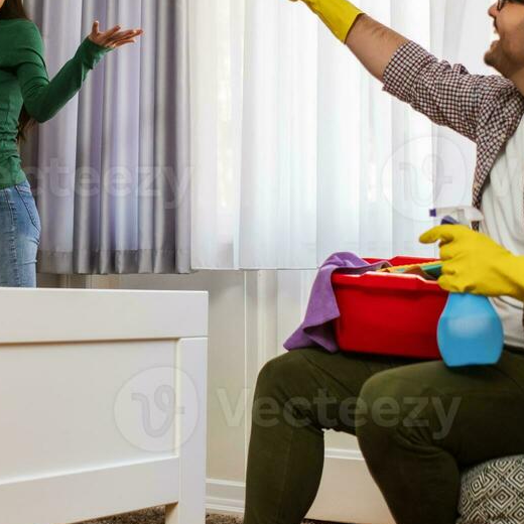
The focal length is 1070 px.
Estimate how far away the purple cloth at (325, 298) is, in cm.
158.0
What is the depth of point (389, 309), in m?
1.54
